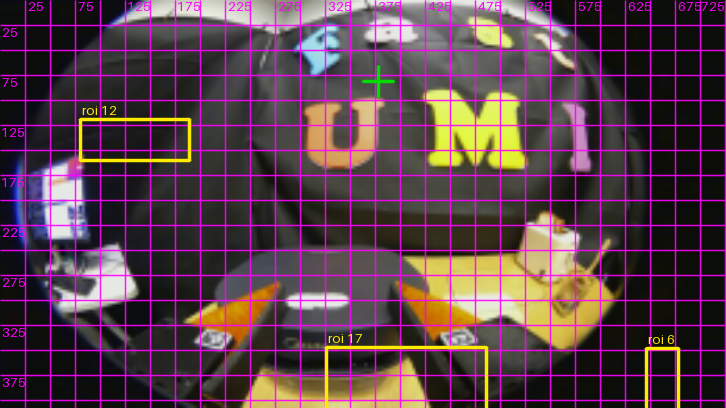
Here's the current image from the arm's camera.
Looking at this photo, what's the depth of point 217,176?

66.3 cm.

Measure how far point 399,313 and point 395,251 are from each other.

60.9 cm.

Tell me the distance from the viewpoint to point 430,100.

56.1 cm.

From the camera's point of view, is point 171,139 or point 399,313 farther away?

Point 171,139.

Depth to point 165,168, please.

49.0 cm.

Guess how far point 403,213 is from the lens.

64.6 cm.

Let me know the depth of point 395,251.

70.6 cm.

